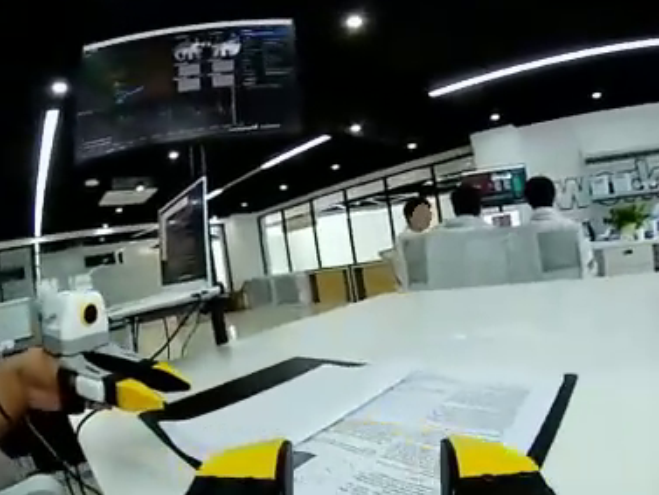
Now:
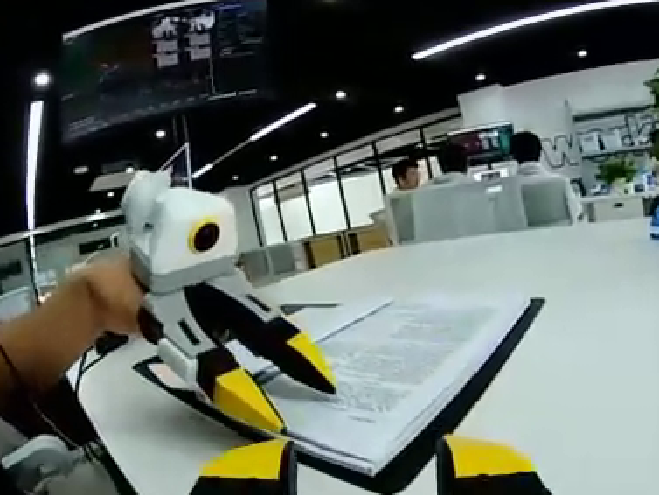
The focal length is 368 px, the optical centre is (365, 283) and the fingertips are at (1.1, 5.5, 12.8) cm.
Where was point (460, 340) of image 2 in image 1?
[499, 426]
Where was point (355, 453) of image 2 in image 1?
out of view
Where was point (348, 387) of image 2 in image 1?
[390, 482]
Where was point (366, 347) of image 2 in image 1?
[402, 431]
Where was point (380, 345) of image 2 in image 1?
[418, 430]
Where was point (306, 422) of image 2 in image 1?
out of view
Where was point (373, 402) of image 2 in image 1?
out of view
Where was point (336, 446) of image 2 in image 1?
out of view
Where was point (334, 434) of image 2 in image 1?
out of view
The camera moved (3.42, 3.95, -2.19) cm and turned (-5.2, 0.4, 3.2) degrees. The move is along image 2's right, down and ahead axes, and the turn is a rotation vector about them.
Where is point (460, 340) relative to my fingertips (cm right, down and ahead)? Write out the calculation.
Same point in image 1: (499, 426)
Lens distortion: too large to triangulate
Estimated depth ~ 32.2 cm
Right of the camera ~ 8.6 cm
Down from the camera ~ 5.1 cm
From the fingertips = (right, down, depth) - fingertips = (8.6, 5.1, 32.2) - (1.1, 5.5, 12.8) = (7.5, -0.4, 19.4) cm
Would closing now pinch that exact spot? no
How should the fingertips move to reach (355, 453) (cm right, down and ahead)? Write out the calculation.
Same point in image 1: out of view, so can't triangulate
Estimated depth ~ 18.6 cm
Right of the camera ~ -0.5 cm
Down from the camera ~ 9.3 cm
From the fingertips = (right, down, depth) - fingertips = (-0.5, 9.3, 18.6) - (1.1, 5.5, 12.8) = (-1.6, 3.8, 5.8) cm
Would closing now pinch that exact spot? no
